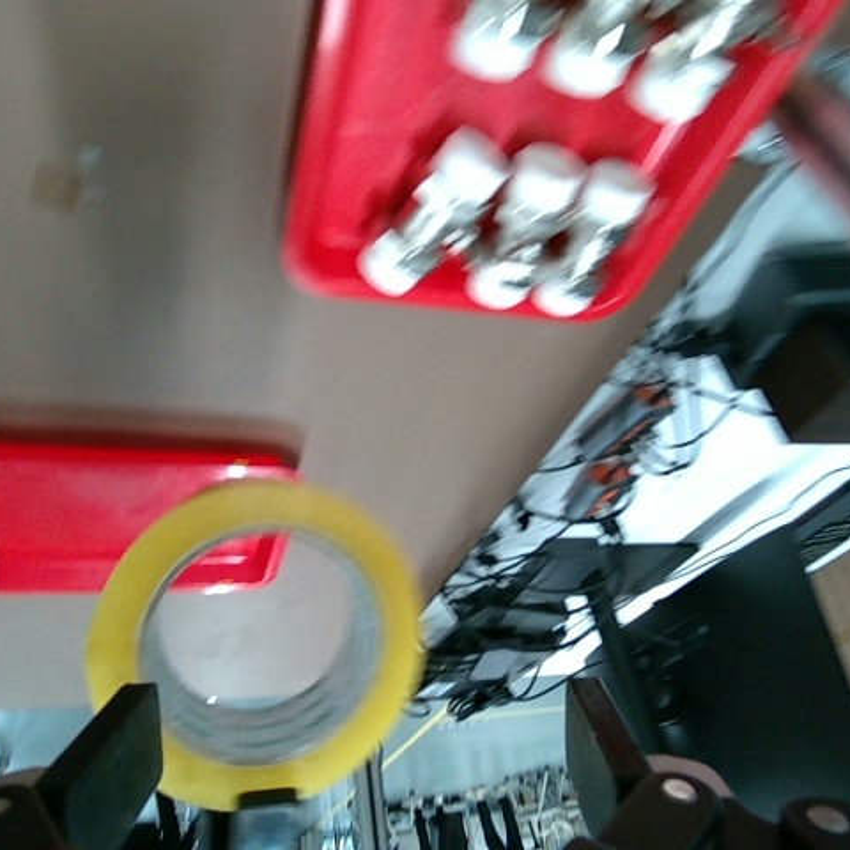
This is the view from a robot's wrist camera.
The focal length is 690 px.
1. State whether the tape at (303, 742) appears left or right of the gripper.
left
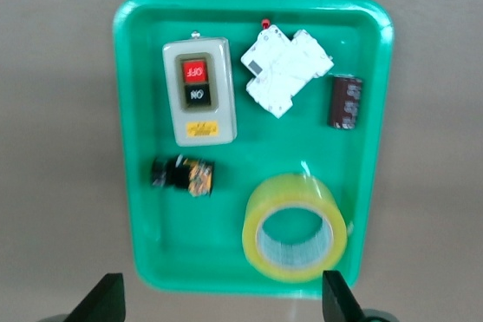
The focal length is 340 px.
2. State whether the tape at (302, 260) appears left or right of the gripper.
right
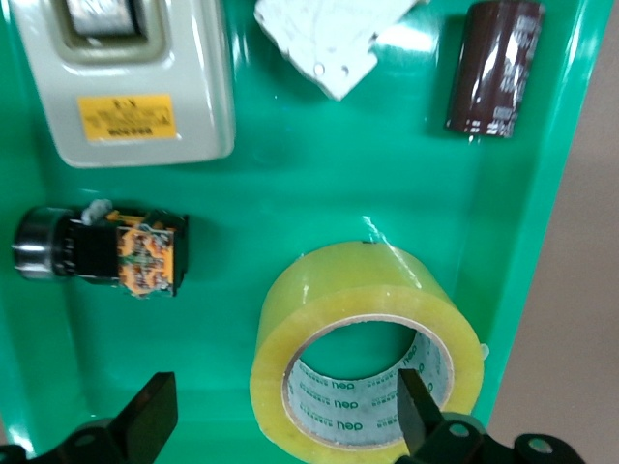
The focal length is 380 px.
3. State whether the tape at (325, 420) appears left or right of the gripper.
right
